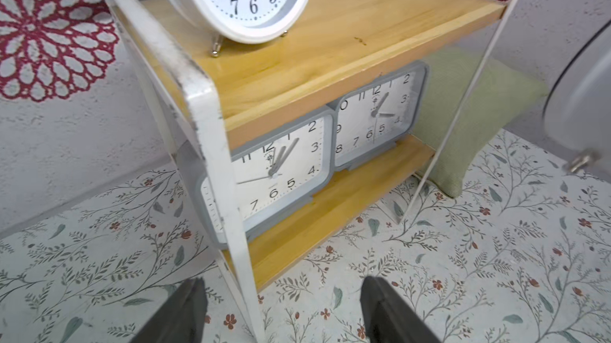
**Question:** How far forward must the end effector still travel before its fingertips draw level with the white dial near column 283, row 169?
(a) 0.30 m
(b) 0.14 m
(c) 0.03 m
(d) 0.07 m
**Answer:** b

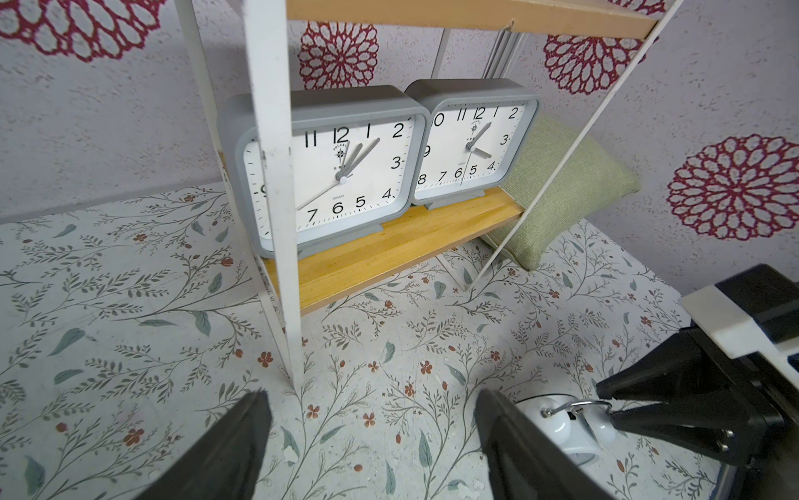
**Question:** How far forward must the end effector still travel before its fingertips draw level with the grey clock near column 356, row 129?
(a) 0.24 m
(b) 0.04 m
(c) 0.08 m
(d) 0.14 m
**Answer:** d

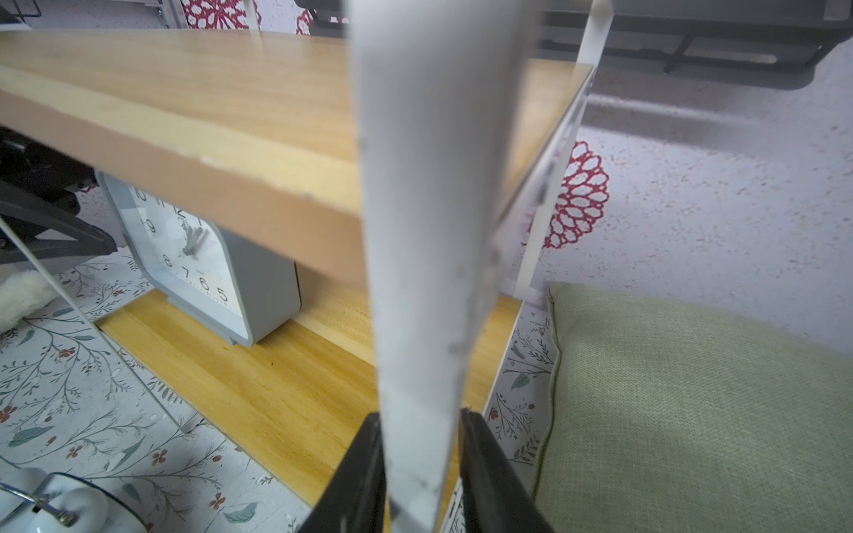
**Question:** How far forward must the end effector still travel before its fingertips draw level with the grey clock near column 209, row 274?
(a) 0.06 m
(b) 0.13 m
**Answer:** b

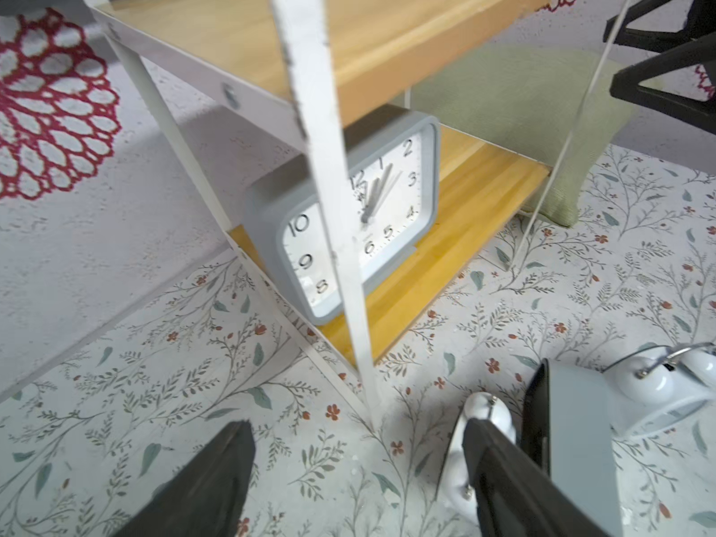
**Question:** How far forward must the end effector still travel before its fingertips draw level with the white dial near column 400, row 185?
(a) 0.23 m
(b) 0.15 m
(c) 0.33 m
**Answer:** b

